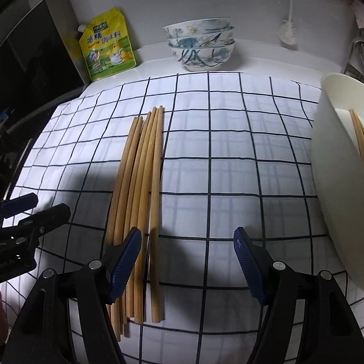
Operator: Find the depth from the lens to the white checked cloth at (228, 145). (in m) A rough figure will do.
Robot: ~0.17 meters.
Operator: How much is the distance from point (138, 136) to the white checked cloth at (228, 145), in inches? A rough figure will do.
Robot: ~4 inches.
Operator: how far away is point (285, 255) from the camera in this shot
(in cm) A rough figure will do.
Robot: ~11 centimeters.
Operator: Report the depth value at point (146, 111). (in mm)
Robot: ~218 millimeters.
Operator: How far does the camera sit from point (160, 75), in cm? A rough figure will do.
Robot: ~28 centimeters.
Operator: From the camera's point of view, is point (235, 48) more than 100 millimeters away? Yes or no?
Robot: Yes.
